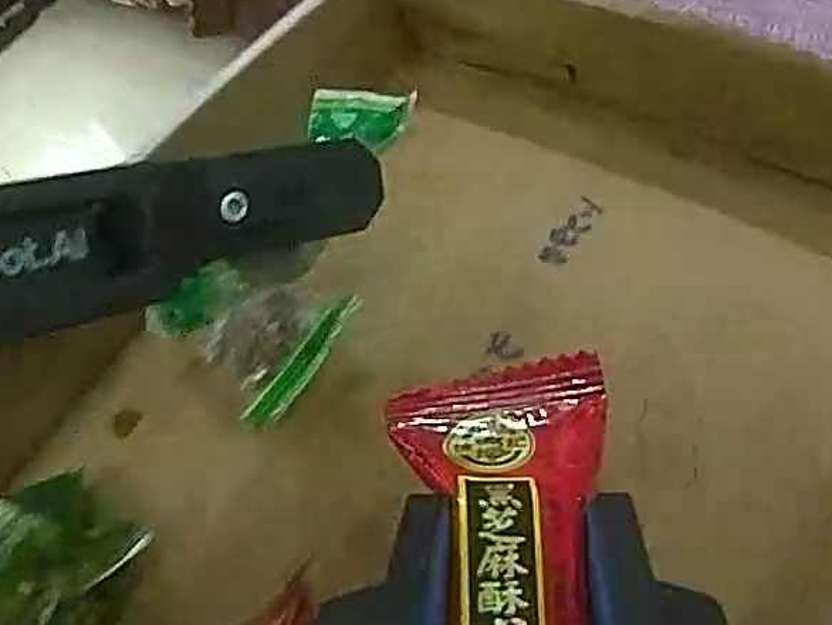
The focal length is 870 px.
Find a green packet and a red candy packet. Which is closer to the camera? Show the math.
Green packet: pixel (358, 117), depth ≈ 17.9 cm
Red candy packet: pixel (504, 567), depth ≈ 10.9 cm
Comparison: 10.9 < 17.9
Answer: red candy packet
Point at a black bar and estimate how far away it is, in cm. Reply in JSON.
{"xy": [70, 256], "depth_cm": 8.4}
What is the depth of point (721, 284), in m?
0.201
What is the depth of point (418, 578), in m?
0.097
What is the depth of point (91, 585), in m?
0.165
